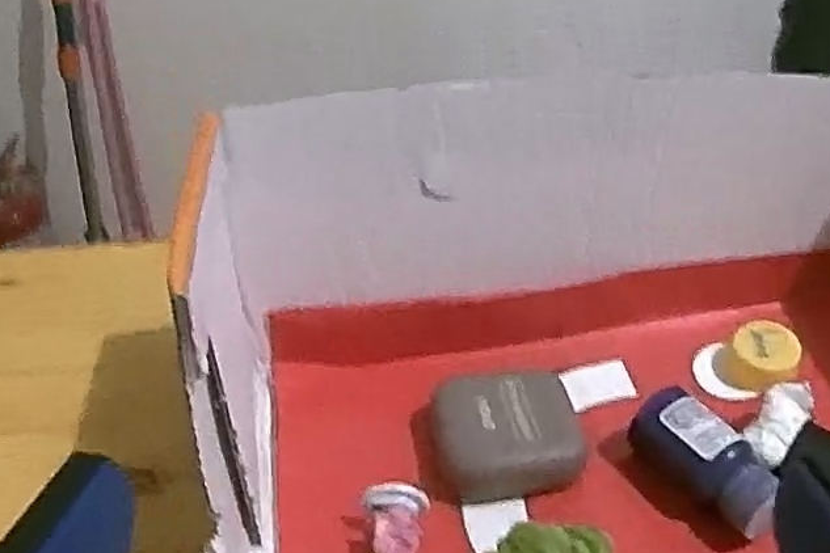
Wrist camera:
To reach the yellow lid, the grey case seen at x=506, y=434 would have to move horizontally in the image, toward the right.
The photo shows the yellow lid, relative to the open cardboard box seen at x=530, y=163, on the right.
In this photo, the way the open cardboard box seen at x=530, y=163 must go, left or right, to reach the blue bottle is right.
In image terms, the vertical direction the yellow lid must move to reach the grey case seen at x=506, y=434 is down.
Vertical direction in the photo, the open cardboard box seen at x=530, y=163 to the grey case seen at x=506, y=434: down.
